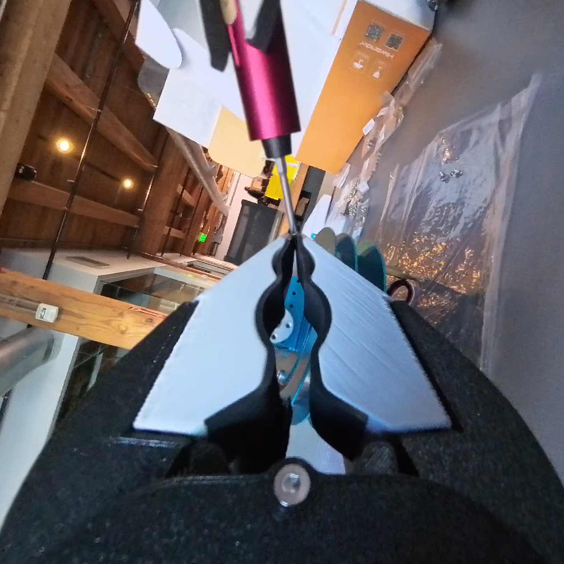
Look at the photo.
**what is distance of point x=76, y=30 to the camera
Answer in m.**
It's 3.821 meters away.

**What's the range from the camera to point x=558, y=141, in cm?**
Looks like 14.1 centimeters.

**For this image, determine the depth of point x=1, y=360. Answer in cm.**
Close to 295.2 centimeters.

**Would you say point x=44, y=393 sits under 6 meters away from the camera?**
yep

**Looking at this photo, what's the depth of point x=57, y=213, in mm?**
Its depth is about 4705 millimeters.

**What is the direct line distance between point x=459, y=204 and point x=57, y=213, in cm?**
roughly 557.4 centimeters

